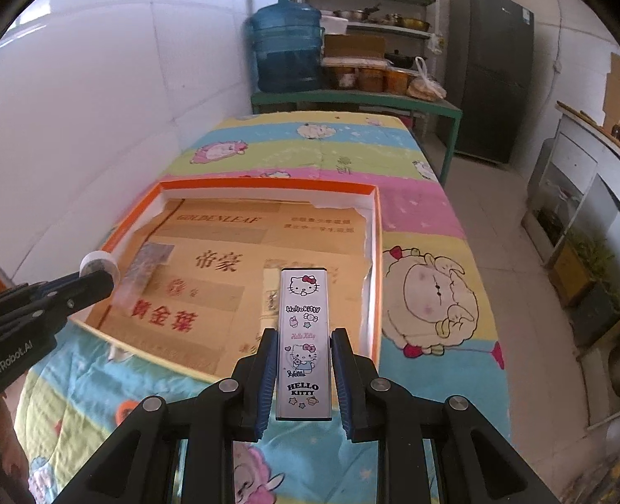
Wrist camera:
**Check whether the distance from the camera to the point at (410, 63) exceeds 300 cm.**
No

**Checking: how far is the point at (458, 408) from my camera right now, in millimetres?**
Roughly 59 mm.

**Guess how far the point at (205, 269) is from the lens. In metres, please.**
About 0.234 m from the camera.

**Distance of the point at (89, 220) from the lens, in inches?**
Looks like 10.9 in.

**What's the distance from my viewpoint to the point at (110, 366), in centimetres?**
That's 16.3 cm.

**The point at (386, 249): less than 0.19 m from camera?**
No

